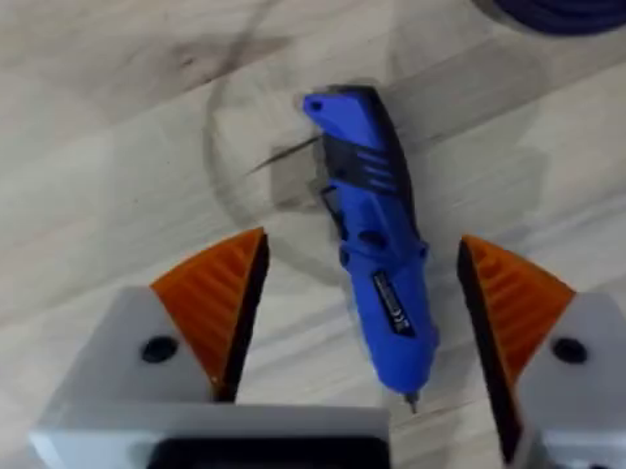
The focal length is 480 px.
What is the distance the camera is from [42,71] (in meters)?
0.30

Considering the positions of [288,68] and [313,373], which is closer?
[288,68]

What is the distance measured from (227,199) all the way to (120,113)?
8.2cm

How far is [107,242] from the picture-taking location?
329 mm

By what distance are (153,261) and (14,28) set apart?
6.25 inches

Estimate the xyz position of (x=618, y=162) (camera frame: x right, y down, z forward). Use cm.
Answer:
(20.1, -4.8, 29.8)

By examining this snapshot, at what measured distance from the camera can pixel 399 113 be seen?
0.30m

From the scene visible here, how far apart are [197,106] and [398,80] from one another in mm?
125

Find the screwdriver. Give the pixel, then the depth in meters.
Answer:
(373, 261), 0.283 meters

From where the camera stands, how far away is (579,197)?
307mm

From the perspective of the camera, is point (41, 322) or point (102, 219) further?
point (41, 322)

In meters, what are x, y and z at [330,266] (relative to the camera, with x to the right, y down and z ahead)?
(0.012, 0.022, 0.328)

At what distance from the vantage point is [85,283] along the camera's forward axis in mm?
338

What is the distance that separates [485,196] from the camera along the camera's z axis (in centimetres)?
30.9

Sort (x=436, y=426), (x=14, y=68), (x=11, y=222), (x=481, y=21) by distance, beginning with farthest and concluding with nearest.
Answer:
(x=436, y=426)
(x=11, y=222)
(x=14, y=68)
(x=481, y=21)

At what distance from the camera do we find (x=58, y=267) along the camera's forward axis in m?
0.34

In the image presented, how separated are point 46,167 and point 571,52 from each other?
33.6 cm

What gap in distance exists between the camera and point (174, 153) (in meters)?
0.31
